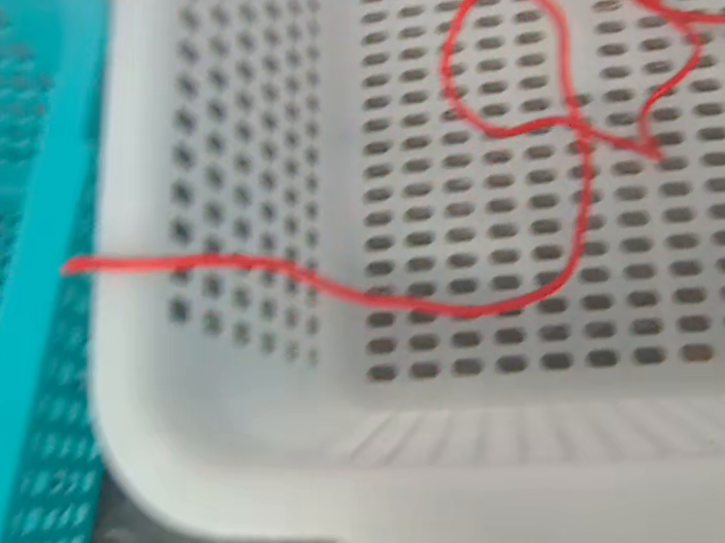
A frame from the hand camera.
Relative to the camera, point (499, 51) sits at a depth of 280 mm.
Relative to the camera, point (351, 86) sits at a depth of 290 mm.
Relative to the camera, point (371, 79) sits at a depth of 292 mm.
